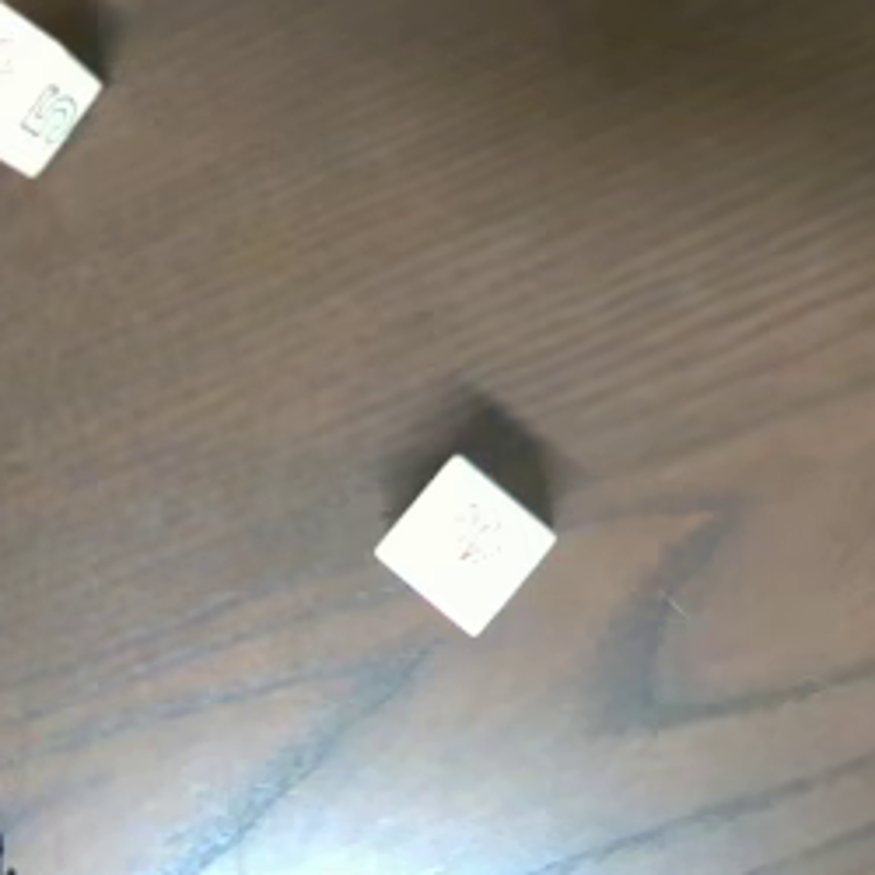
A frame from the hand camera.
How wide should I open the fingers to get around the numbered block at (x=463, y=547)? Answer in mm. 30 mm
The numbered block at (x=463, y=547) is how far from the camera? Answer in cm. 25.9 cm
